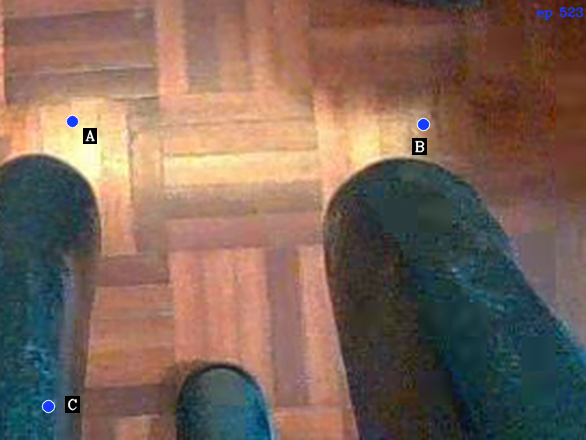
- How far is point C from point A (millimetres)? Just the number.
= 602
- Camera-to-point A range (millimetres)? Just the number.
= 638
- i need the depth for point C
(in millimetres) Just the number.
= 61
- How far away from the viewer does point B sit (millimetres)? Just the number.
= 673
